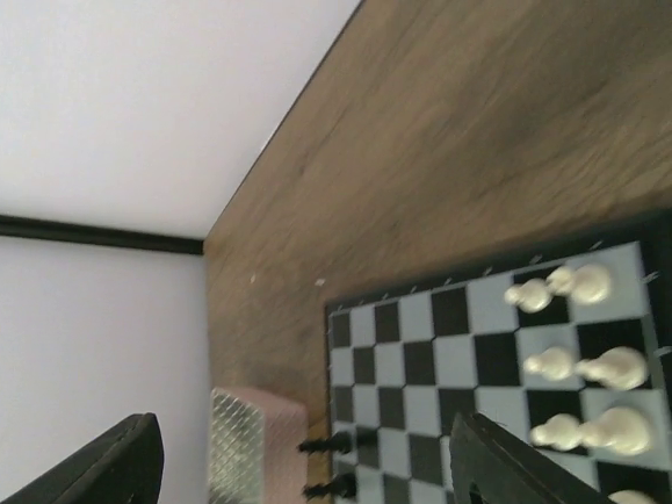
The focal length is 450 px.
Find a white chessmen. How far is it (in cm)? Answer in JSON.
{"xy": [621, 371], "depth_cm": 19.5}
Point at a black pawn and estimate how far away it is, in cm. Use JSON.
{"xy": [342, 487], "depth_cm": 37.0}
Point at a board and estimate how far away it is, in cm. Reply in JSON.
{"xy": [423, 351], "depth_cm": 31.3}
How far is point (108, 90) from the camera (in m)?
0.544
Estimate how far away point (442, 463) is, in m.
0.289
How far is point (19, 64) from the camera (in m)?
0.497
